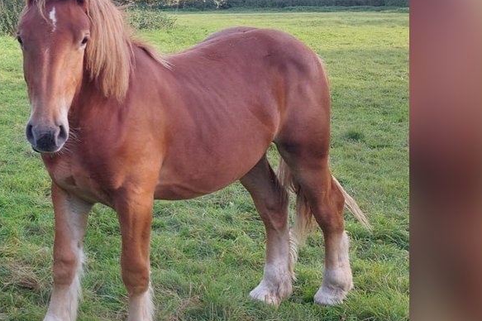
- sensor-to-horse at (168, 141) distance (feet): 9
